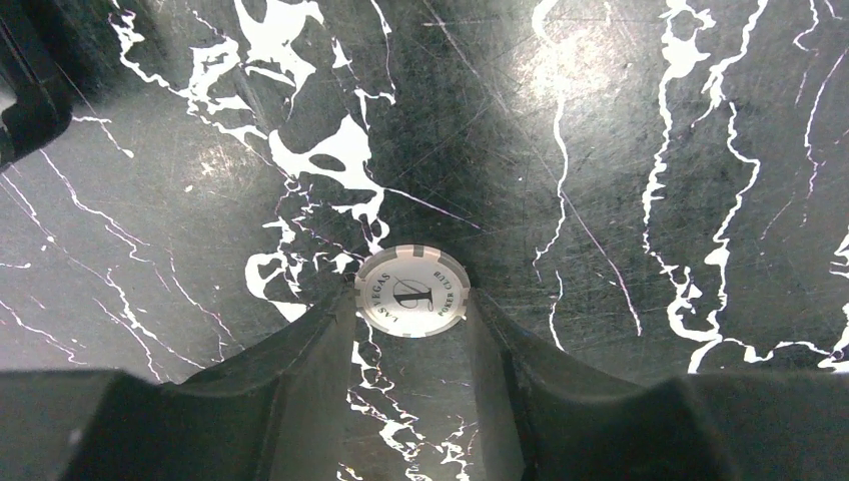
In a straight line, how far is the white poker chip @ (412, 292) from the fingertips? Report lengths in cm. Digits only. 0.5
